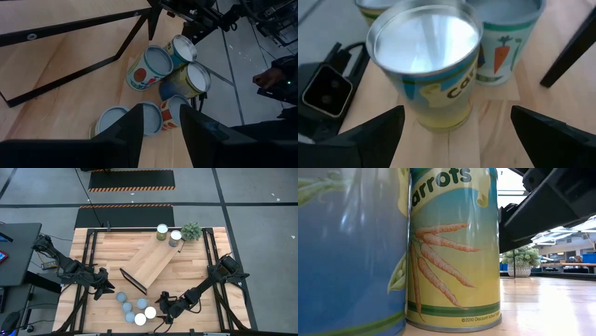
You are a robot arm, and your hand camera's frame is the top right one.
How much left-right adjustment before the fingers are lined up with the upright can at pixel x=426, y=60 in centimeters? Left: 2.1 centimeters
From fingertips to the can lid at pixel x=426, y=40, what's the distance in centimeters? ~5.4 centimeters
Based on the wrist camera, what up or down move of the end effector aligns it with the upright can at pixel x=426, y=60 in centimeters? Up: 3.9 centimeters
